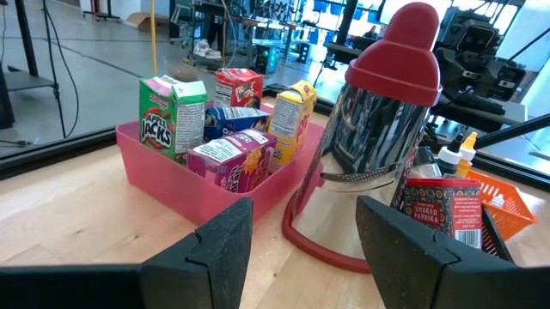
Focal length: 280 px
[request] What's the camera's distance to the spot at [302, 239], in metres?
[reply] About 0.297 m
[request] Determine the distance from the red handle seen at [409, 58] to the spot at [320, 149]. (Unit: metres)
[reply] About 0.114 m
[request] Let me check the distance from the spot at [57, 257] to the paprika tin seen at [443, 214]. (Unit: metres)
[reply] About 0.345 m
